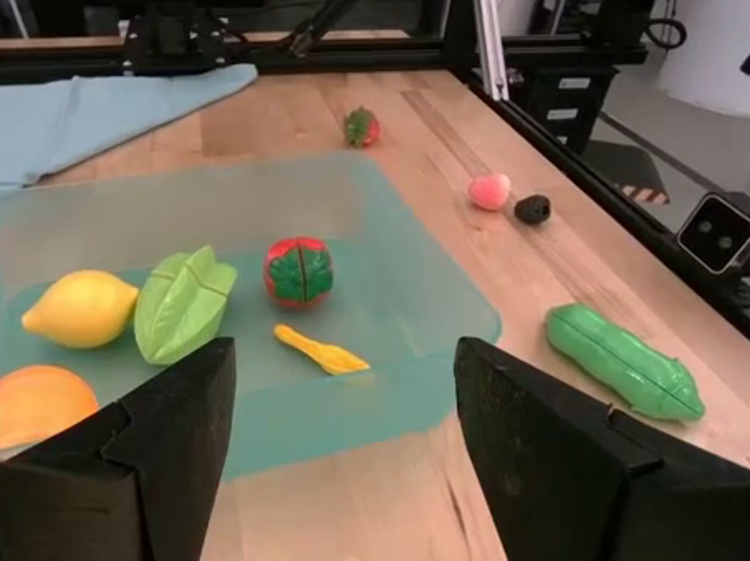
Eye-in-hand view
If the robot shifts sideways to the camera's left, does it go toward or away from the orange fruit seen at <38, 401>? toward
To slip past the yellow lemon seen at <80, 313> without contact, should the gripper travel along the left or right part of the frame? right
